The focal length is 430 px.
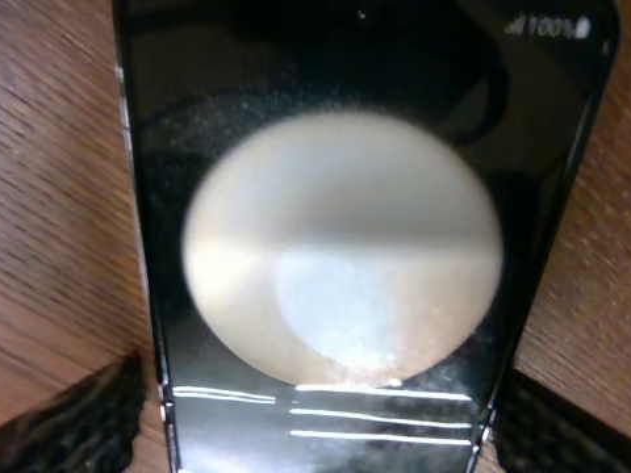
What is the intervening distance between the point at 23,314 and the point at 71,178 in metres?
0.037

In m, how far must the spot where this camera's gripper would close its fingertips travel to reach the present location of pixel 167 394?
0.035

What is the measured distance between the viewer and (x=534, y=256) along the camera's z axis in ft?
0.254

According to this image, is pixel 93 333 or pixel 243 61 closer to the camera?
pixel 243 61

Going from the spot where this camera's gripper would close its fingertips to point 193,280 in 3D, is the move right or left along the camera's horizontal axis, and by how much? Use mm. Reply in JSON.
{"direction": "left", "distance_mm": 23}

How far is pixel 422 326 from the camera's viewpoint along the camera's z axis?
0.263ft

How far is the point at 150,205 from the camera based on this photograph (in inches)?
2.98

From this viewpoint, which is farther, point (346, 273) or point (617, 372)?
point (617, 372)

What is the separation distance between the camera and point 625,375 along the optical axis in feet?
0.310

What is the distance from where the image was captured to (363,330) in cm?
8.0

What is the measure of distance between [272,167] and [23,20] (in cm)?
4.7

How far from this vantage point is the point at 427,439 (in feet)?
0.317

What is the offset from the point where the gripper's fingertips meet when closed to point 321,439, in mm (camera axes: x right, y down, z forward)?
(0, 13, 2)

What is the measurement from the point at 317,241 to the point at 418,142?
2.3cm

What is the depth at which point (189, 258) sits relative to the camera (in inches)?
3.03

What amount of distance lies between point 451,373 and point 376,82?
60mm

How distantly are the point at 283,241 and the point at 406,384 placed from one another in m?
0.042

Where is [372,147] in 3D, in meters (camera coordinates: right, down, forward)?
(0.009, -0.014, 0.067)

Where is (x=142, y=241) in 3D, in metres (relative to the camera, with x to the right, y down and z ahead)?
(-0.032, 0.001, 0.081)

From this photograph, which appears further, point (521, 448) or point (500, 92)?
point (521, 448)

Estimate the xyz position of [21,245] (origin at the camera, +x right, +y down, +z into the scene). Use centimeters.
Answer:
(-6.0, 0.2, 8.7)

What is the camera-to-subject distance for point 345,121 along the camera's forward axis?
0.066 m

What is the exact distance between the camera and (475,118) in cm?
6.6

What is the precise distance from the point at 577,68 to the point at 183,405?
100mm
